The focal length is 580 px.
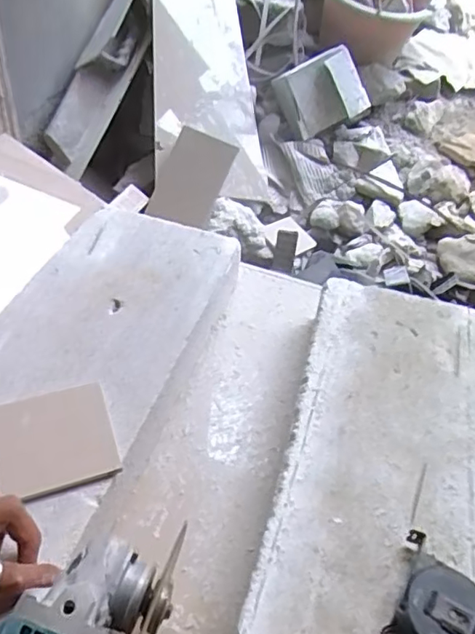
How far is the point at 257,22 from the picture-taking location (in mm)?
985

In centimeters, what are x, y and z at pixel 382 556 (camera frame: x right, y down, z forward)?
(11.3, 18.6, 46.9)

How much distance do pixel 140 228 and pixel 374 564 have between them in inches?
18.07

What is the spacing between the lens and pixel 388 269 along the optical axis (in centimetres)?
90.1

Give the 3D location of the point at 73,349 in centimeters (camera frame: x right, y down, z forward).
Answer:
(-16.8, 3.3, 58.8)

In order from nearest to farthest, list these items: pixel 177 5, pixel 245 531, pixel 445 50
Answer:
pixel 245 531 < pixel 177 5 < pixel 445 50

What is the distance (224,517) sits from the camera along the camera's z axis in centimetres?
55.4

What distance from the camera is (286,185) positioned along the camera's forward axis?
98.7 cm

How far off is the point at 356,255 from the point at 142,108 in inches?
17.50

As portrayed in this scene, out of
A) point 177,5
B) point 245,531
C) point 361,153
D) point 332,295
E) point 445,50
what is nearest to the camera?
point 245,531

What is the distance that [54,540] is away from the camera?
0.459m

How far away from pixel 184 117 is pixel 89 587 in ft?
2.441

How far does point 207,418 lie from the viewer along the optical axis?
2.060 ft

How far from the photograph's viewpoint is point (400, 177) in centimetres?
105.1

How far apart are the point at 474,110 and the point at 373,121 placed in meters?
0.240

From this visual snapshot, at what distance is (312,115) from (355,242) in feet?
0.758

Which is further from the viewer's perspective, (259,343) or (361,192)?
(361,192)

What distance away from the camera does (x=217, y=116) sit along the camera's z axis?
0.951 meters

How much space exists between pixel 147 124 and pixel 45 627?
0.832m

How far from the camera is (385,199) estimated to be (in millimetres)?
1000

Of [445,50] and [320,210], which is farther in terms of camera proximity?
[445,50]

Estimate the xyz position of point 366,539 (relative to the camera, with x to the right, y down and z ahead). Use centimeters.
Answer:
(10.3, 17.6, 47.7)

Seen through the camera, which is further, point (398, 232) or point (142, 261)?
point (398, 232)
